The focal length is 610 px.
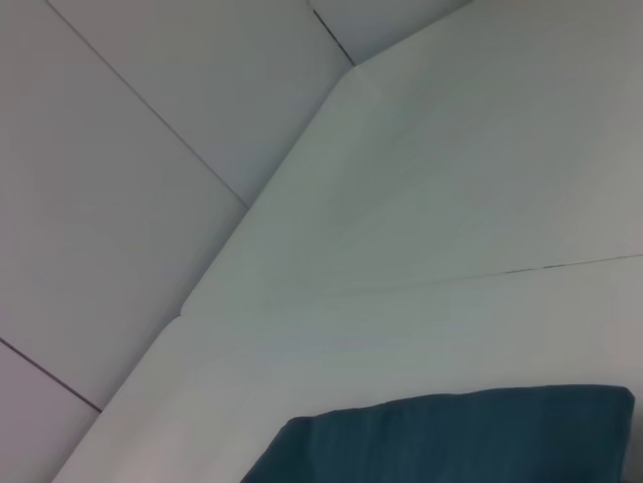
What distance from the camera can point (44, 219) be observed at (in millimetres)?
821

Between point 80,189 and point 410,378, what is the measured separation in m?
0.600

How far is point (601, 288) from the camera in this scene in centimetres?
38.6

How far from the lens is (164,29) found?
0.952m

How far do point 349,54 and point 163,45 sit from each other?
37.9 centimetres

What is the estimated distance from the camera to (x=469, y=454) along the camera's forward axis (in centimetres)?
36.1

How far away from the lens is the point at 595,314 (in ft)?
1.231

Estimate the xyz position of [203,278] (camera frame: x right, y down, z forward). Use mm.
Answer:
(-189, 53, 928)

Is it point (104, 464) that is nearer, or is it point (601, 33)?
point (601, 33)

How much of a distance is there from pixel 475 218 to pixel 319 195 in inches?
13.08

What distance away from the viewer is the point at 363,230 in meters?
0.670

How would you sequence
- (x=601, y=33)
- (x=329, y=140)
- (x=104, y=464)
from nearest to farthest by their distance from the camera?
(x=601, y=33) < (x=104, y=464) < (x=329, y=140)

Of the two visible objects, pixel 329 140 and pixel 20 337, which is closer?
pixel 20 337

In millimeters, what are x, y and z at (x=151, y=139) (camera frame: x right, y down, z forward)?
(-267, -158, 926)

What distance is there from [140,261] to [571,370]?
2.250ft

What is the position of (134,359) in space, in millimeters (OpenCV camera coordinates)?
(-277, 166, 879)

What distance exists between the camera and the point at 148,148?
36.31 inches

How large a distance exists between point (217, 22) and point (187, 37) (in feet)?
0.217

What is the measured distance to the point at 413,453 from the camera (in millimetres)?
392

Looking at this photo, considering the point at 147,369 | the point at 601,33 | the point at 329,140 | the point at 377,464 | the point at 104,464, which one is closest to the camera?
the point at 377,464

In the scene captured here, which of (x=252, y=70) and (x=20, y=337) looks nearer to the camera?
(x=20, y=337)

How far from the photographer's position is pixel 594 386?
338mm

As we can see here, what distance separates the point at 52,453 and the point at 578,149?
728mm
